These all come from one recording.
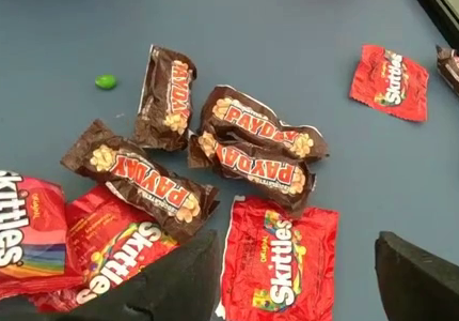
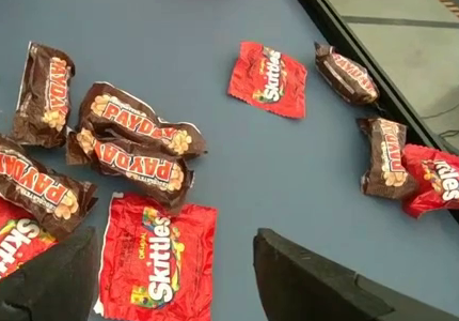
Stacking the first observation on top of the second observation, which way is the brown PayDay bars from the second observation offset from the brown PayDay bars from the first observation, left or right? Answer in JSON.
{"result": "left"}

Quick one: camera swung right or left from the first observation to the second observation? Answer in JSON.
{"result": "right"}

